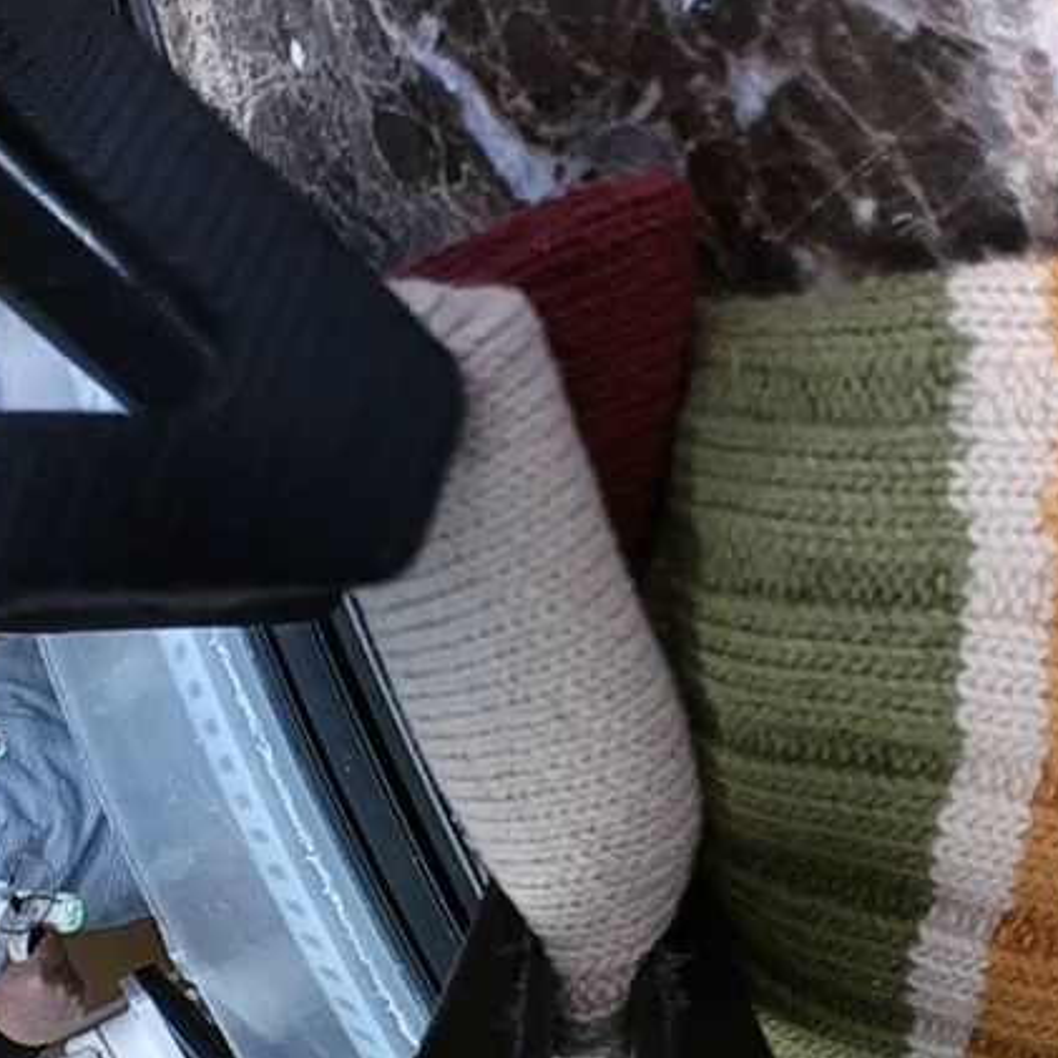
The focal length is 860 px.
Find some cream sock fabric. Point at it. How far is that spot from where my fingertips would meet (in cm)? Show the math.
Where the fingertips would meet: at (597, 867), depth: about 8.1 cm
Cream sock fabric: at (561, 684), depth: about 6.2 cm
Ahead = object depth - fingertip depth = 6.2 - 8.1 = -1.9 cm
Right of the fingertips: about -0.3 cm
Down from the fingertips: about -2.1 cm
Straight-line distance = sqrt(ahead^2 + right^2 + down^2) = sqrt((-1.9)^2 + (-0.3)^2 + (-2.1)^2) = 2.8 cm
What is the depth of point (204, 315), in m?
0.044
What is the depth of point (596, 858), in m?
0.065
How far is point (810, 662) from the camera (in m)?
0.063
